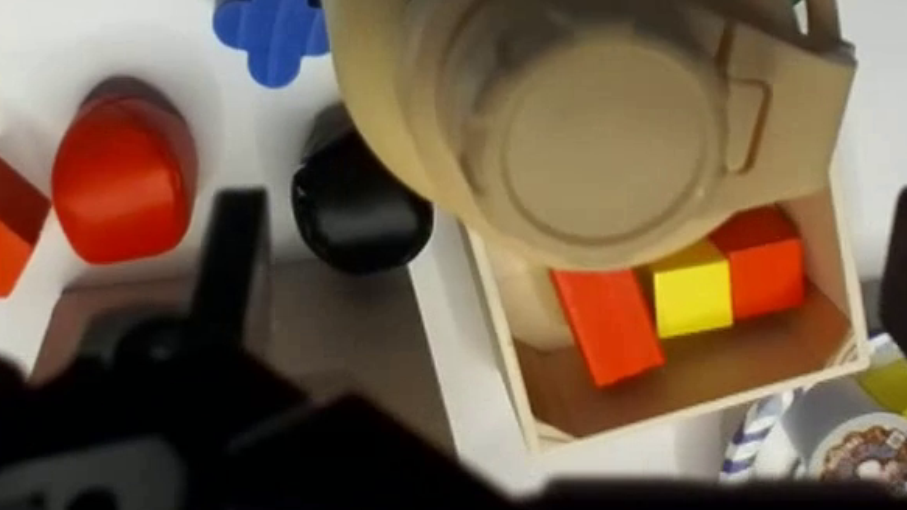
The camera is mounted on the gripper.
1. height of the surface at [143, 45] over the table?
around 0.000m
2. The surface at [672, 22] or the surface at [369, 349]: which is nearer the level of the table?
the surface at [369, 349]
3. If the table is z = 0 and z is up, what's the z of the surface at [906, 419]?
around 0.041m
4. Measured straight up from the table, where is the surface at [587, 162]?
around 0.267m
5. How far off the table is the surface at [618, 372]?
around 0.047m
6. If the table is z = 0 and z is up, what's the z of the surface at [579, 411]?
around 0.047m
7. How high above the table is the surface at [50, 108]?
around 0.000m
